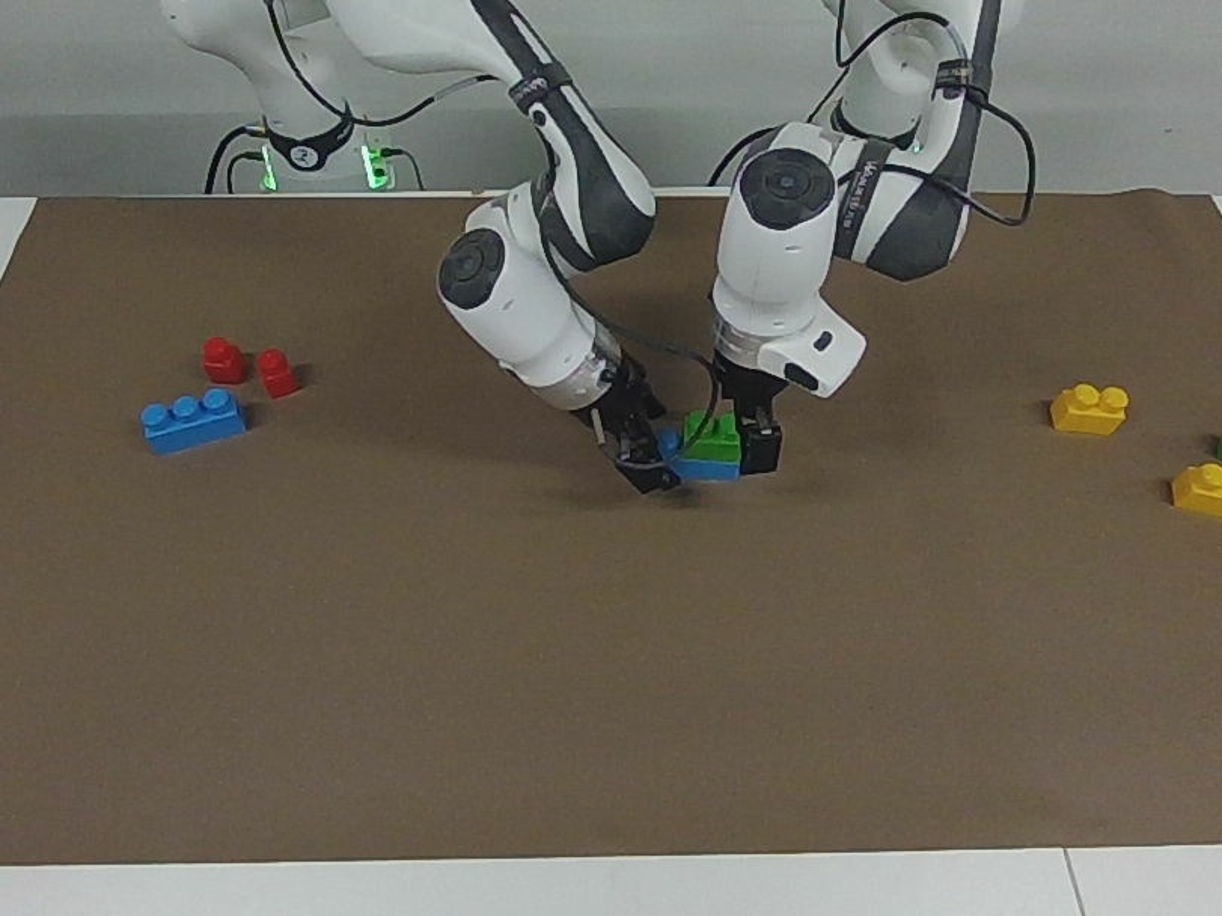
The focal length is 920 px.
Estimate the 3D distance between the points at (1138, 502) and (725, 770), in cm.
53.9
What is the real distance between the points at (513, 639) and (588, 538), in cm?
12.9
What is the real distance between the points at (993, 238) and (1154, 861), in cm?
72.6
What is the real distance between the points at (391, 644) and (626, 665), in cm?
22.6
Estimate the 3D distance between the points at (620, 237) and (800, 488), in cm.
37.1
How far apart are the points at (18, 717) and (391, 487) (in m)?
0.389
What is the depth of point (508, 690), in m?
0.864
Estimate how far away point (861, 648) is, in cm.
89.5
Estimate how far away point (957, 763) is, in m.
0.833
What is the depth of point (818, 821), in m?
0.802
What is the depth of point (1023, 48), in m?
1.834
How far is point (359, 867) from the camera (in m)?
0.776
